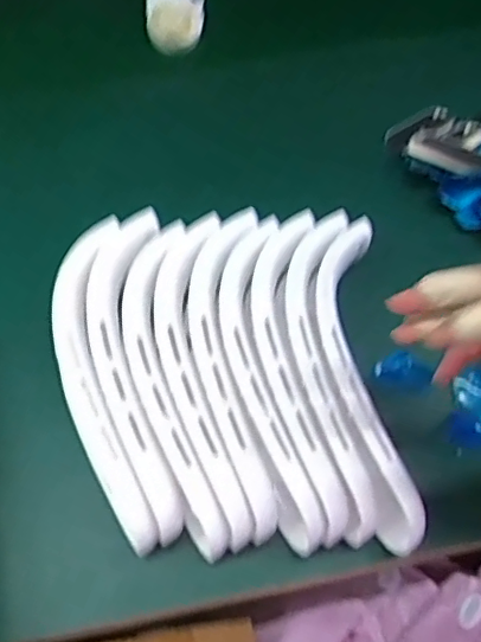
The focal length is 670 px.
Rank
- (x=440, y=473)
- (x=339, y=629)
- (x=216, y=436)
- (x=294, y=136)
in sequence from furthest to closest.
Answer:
(x=294, y=136), (x=339, y=629), (x=440, y=473), (x=216, y=436)

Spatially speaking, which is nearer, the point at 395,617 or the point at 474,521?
the point at 474,521

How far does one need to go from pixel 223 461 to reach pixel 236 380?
47mm

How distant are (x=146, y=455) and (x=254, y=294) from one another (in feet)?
0.39

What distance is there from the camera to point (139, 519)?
35.9 centimetres

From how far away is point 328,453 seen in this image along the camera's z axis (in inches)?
14.47

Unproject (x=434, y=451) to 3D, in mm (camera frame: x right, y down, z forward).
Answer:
(122, 83, 423)

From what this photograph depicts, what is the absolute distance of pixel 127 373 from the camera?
0.38 meters

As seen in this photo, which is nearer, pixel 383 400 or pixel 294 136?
pixel 383 400

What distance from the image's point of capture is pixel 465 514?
0.40m

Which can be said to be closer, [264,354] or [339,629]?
[264,354]

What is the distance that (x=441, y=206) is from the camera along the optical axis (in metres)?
0.48

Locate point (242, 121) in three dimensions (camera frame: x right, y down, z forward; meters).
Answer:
(0.001, -0.178, 0.599)

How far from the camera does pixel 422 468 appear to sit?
0.42m

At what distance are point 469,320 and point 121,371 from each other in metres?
0.19

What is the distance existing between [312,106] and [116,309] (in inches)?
12.16

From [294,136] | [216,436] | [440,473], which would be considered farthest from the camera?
[294,136]

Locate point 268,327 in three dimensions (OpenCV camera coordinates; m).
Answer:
(0.016, 0.004, 0.398)

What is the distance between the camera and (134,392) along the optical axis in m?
0.38

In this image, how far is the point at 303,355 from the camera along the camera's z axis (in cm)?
39.2

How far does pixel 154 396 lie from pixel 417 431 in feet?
0.56

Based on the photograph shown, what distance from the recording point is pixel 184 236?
1.406ft

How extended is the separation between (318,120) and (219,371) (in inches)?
13.12
